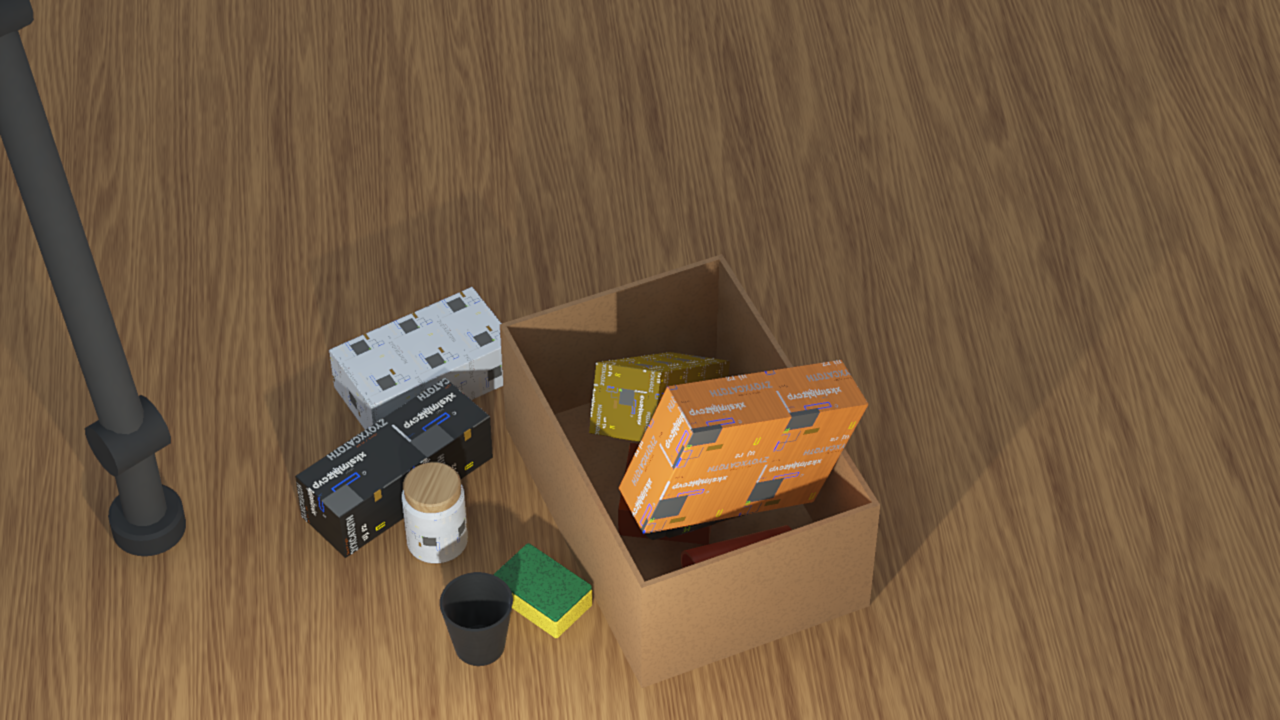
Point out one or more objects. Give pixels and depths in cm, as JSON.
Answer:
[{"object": "box", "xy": [643, 389], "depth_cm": 267.6}]

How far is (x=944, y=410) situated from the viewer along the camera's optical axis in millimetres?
2905

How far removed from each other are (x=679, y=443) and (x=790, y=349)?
482 mm

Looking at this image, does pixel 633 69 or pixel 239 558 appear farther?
pixel 633 69

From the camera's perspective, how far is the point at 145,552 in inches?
108.70

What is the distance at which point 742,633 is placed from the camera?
8.733 ft

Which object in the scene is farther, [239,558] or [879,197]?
[879,197]

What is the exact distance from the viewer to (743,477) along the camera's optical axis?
8.517 ft

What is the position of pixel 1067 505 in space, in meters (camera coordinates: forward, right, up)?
(2.814, 0.463, -0.157)

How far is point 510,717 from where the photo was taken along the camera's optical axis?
2633mm

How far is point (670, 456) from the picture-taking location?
2.53 metres

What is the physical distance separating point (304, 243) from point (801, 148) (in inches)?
24.28

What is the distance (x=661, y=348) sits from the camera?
2894mm

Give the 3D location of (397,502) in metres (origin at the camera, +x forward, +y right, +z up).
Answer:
(2.777, -0.259, -0.152)

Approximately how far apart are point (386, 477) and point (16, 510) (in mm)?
413

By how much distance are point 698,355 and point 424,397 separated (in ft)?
1.05

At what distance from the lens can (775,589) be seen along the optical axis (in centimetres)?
262.9

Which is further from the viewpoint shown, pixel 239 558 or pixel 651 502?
pixel 239 558
